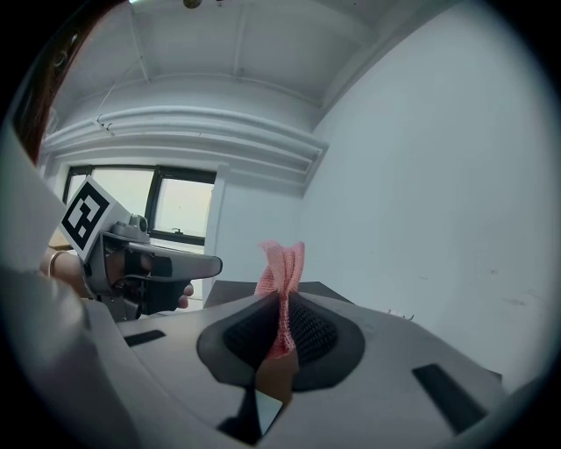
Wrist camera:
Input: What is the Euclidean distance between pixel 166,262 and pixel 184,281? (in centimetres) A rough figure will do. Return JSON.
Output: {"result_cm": 3}
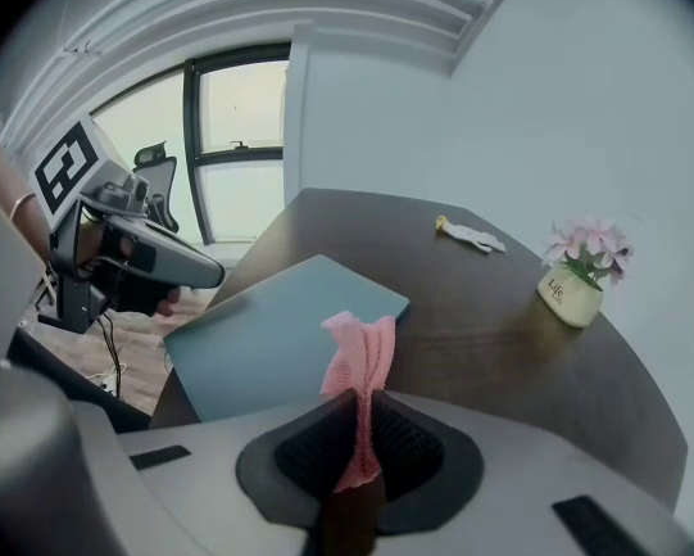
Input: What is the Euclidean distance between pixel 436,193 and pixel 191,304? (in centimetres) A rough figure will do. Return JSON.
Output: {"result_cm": 206}
